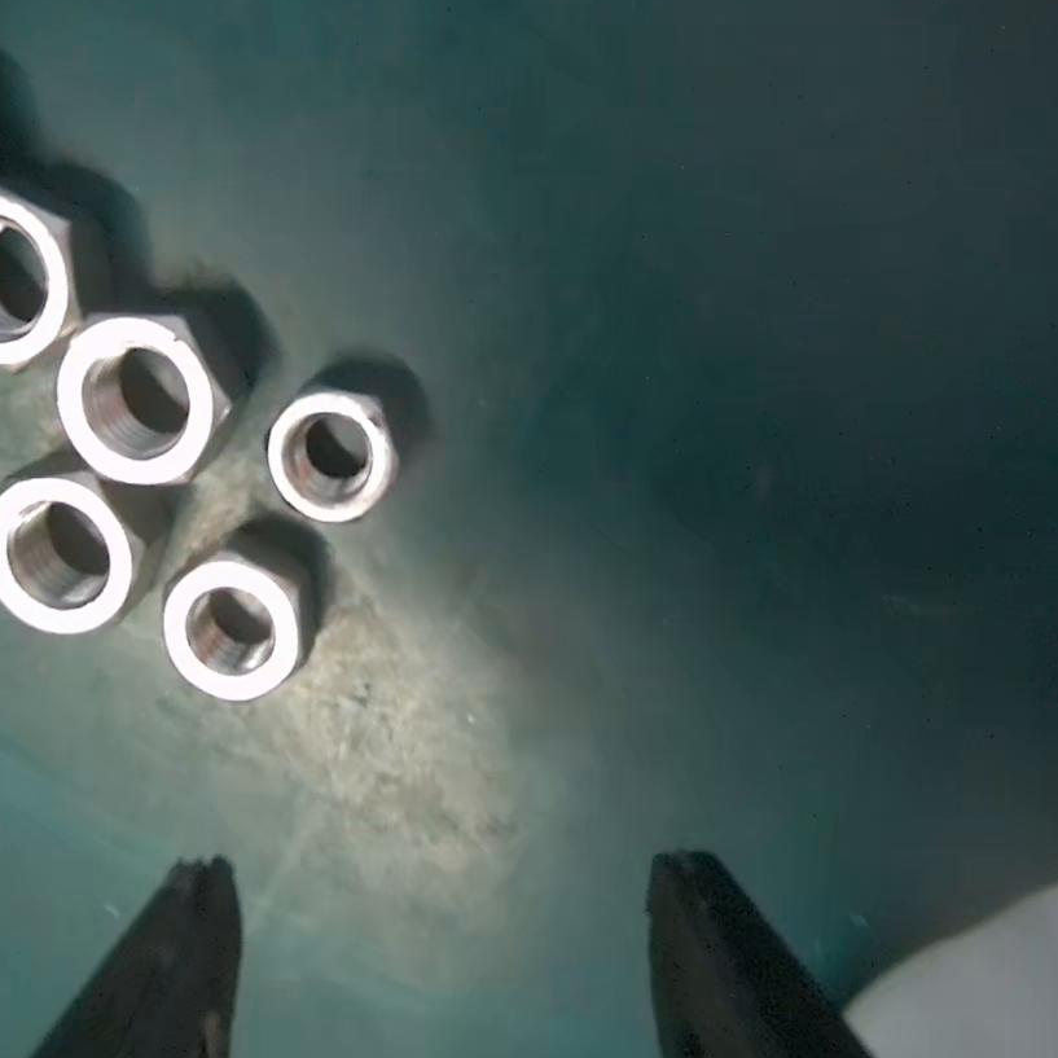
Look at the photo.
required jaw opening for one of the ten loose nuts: 0.025 meters
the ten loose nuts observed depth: 0.126 meters
